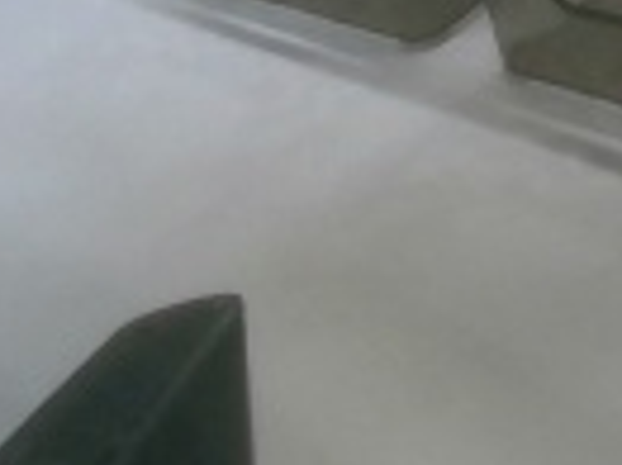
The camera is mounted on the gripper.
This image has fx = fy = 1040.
The camera is separated from the surface at 581,405 by 22.2 centimetres.
Out of the surface at 344,78 and the surface at 472,391, the one further from the camera is the surface at 344,78.
The surface at 87,344 lies at roughly 29.9 centimetres from the camera.
A straight line from the surface at 581,405 to the surface at 87,344 would be 14.2 centimetres long.
